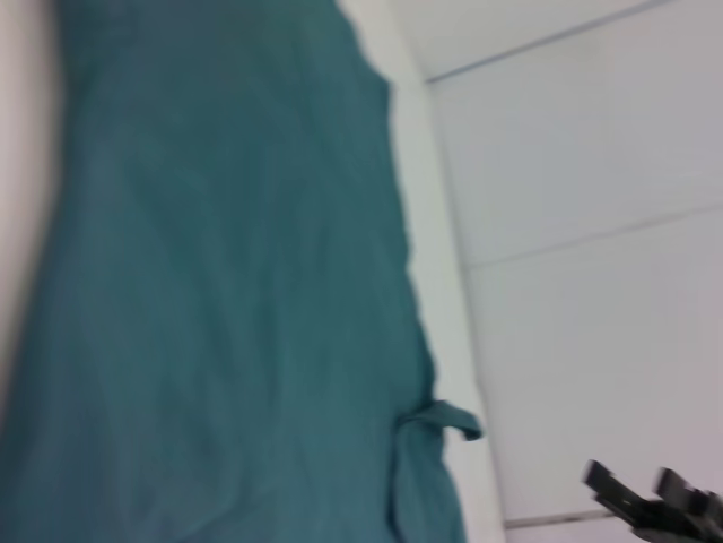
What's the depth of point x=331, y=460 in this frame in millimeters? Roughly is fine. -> Its depth is about 411 millimeters.
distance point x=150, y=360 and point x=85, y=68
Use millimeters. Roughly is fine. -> Just about 121 millimeters.
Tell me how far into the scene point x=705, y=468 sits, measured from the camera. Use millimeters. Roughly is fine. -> The depth is 824 millimeters.
